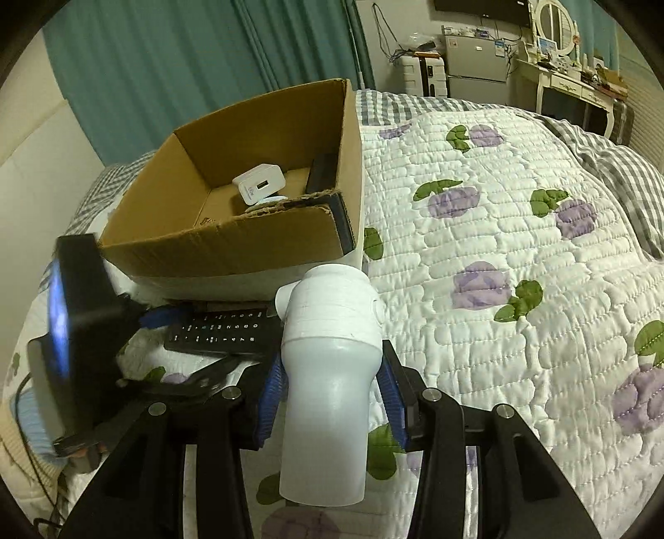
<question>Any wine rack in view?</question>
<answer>No.</answer>
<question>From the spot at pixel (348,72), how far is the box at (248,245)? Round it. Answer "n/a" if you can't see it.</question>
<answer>215 cm.</answer>
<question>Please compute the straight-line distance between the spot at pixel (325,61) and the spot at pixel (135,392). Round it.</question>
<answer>223 cm.</answer>
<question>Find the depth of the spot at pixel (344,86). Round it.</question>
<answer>20 cm.</answer>
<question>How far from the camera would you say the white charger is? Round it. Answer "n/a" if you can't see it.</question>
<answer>25 cm.</answer>
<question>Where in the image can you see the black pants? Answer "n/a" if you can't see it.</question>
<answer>n/a</answer>
